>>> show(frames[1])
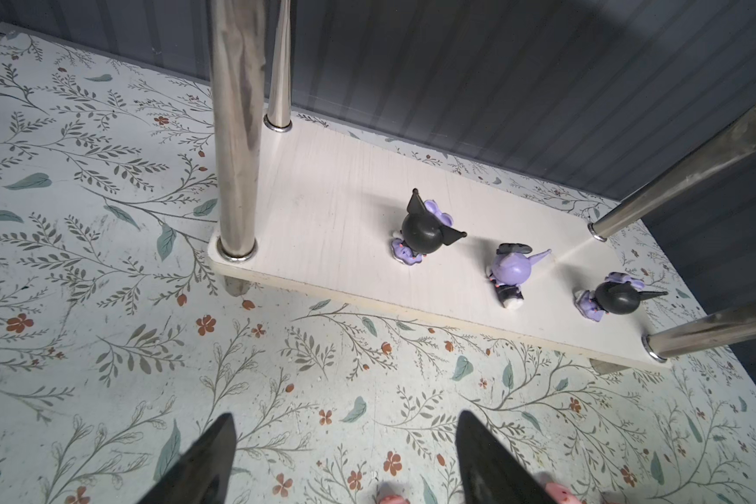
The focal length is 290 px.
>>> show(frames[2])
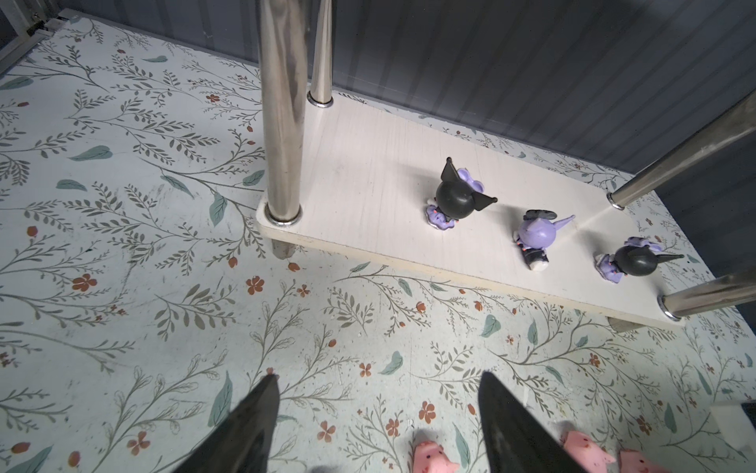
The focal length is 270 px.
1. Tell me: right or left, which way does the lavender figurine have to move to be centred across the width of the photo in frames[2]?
Left.
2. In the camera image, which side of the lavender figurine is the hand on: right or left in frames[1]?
Left.
